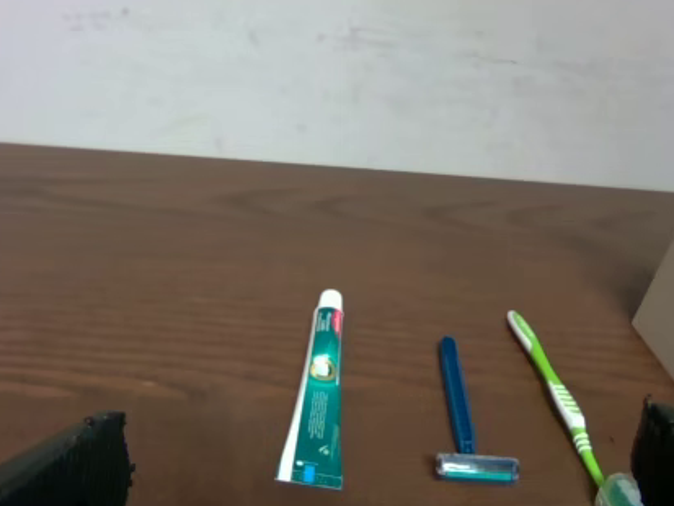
Operator: Report the point-to-point distance between the spot at pixel (330, 74) and the spot at pixel (624, 497).
A: 11.8 inches
B: 18.0 inches
Robot: B: 18.0 inches
Operator: Find the distance between the spot at pixel (144, 66) and the spot at pixel (565, 72).
A: 8.4 inches
B: 17.6 inches
Robot: B: 17.6 inches
Operator: Camera distance of the spot at pixel (400, 430)?
A: 12.1 inches
B: 8.3 inches
C: 5.7 inches
D: 17.6 inches
Robot: A: 12.1 inches
